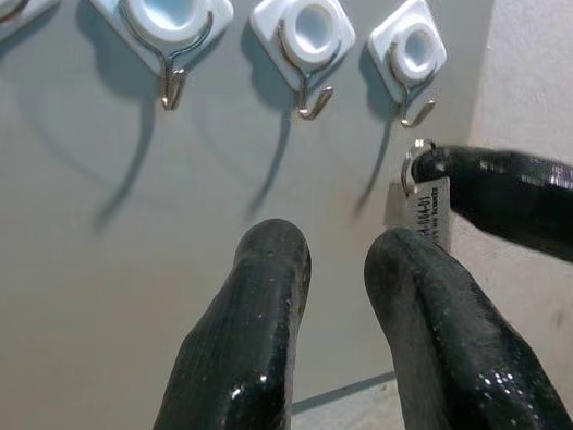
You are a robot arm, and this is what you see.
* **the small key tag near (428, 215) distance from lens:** 16.2cm
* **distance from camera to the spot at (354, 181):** 23.9cm
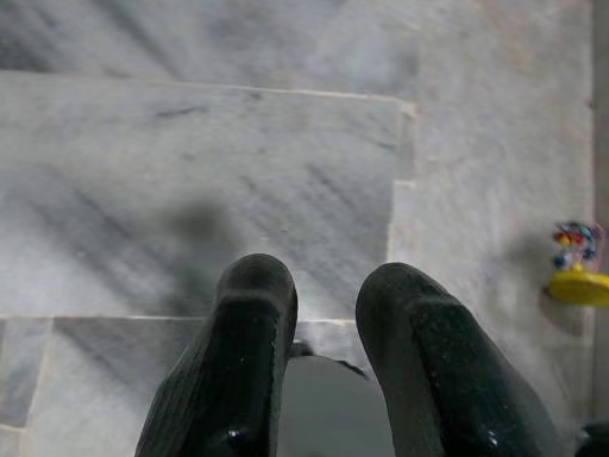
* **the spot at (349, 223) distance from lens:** 67.3cm
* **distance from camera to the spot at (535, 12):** 78.9cm
